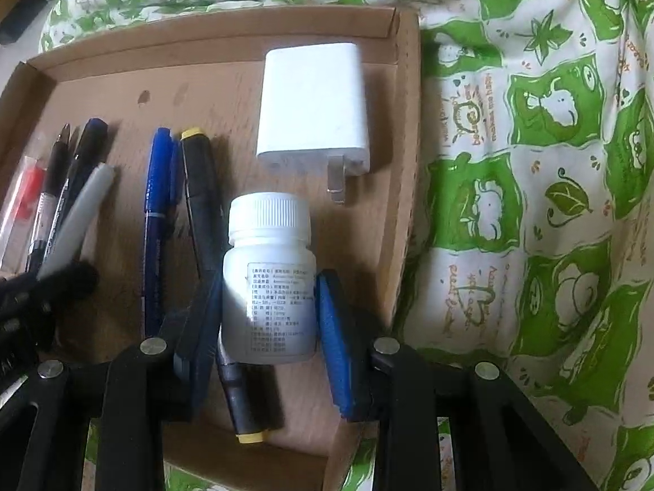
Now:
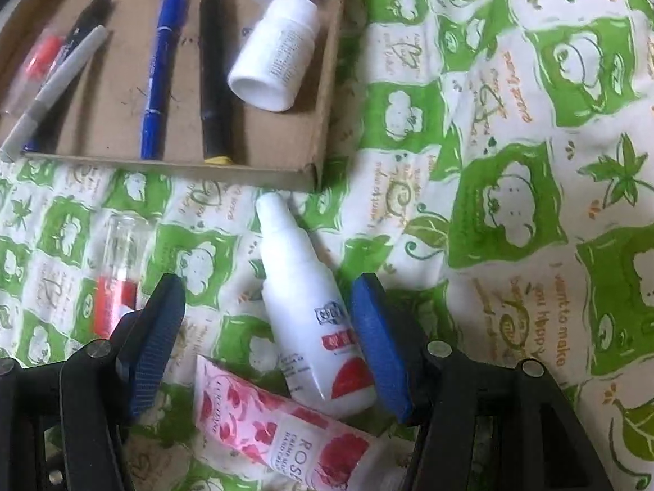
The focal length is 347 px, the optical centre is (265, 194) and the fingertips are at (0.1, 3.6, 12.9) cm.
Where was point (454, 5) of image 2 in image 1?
[551, 226]
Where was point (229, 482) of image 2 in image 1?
out of view
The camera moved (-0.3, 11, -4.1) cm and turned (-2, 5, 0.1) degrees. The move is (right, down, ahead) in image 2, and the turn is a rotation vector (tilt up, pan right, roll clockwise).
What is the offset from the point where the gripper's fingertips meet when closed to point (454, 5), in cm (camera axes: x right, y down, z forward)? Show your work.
In image 1: (551, 226)
Lens distortion: too large to triangulate
Depth: about 14.3 cm
Right of the camera: about 9.9 cm
Down from the camera: about -9.9 cm
Offset = (right, down, depth) - fingertips = (9.9, -9.9, 14.3) - (0.1, 3.6, 12.9) = (9.8, -13.5, 1.4) cm
Between the fingers? no
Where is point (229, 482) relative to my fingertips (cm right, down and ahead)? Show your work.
In image 1: out of view, so can't triangulate
Depth: about 11.3 cm
Right of the camera: about -1.6 cm
Down from the camera: about 12.7 cm
Offset = (right, down, depth) - fingertips = (-1.6, 12.7, 11.3) - (0.1, 3.6, 12.9) = (-1.7, 9.1, -1.6) cm
Between the fingers? no
